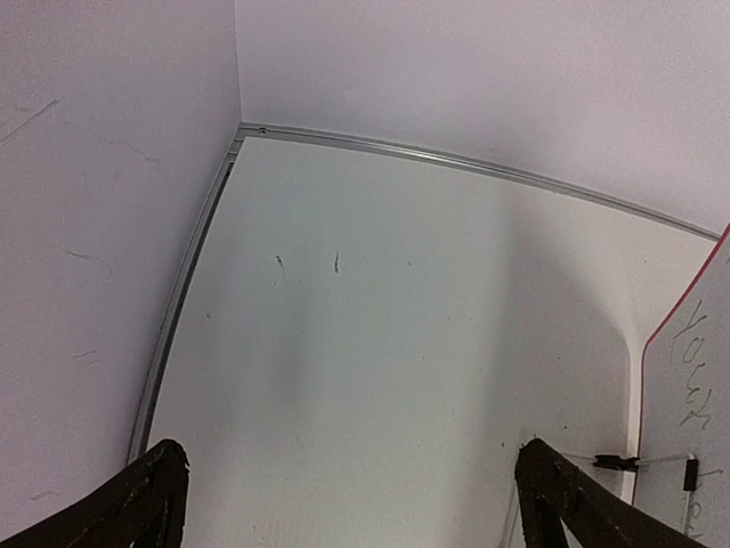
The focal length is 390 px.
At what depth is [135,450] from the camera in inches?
11.96

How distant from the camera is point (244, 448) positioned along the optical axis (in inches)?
12.48

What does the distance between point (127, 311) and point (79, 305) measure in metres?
0.073

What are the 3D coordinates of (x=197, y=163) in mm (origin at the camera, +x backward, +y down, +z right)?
(-419, -121, -184)

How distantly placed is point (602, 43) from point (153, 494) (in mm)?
590

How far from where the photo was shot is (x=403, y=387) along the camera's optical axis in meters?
0.366

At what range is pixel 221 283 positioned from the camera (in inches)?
15.78

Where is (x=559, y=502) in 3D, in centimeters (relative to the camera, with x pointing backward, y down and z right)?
(-6.9, 5.4, 4.7)

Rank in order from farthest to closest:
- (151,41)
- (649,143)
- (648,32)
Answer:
1. (649,143)
2. (648,32)
3. (151,41)

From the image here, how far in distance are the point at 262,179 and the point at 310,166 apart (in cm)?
6.8

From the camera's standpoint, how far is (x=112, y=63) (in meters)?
0.216

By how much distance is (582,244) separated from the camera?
19.66 inches

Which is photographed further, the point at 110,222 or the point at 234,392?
the point at 234,392

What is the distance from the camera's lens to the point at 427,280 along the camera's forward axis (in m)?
0.432

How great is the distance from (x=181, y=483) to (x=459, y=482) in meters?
0.310

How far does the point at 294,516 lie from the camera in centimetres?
29.0

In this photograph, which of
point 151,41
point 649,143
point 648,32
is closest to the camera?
point 151,41

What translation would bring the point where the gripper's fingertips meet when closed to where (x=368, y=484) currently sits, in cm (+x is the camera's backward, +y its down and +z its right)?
(-21.9, 14.4, 1.2)

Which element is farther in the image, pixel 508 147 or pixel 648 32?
pixel 508 147

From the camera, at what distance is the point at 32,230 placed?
0.573 feet

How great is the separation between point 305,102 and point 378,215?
0.204m

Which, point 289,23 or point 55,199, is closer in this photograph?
point 55,199

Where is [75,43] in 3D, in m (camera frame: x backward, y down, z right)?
(-0.170, -0.139, -0.174)

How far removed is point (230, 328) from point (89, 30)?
296 millimetres

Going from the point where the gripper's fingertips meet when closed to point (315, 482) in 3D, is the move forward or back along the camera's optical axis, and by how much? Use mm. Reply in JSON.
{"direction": "forward", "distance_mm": 215}

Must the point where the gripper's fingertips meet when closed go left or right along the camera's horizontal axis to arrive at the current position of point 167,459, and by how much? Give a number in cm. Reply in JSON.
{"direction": "left", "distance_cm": 4.8}

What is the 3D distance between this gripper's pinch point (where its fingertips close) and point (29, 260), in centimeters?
21.7
